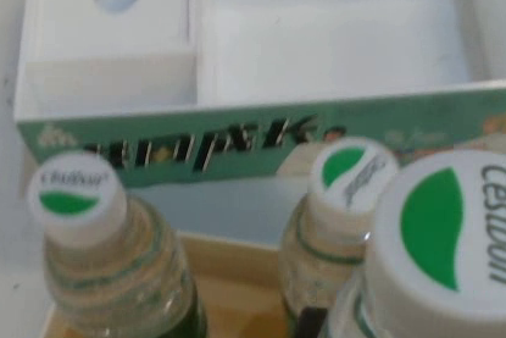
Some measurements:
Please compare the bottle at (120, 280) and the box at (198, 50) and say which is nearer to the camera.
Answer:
bottle
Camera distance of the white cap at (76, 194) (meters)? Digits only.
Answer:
0.262
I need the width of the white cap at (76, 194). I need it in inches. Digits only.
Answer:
1.2
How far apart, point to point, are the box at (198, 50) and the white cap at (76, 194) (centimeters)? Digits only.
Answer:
19.8
